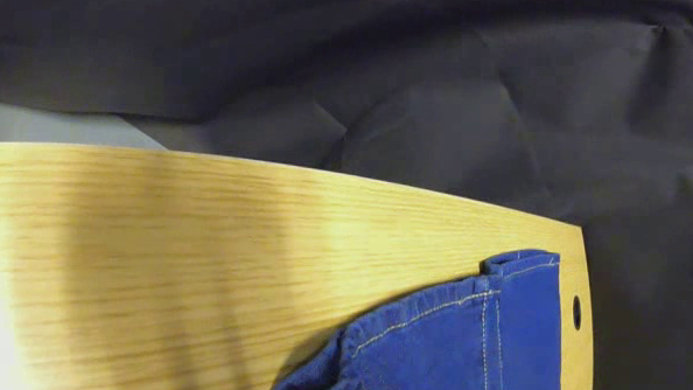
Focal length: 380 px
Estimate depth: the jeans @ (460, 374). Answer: About 19.3 cm.
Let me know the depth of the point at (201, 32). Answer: About 49.5 cm.
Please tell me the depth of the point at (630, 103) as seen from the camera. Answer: About 49.8 cm.
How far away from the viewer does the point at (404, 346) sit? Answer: About 16.7 cm.
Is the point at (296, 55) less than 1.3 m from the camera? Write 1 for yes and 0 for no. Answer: 1
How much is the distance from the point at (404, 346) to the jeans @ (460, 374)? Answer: About 6.1 cm.
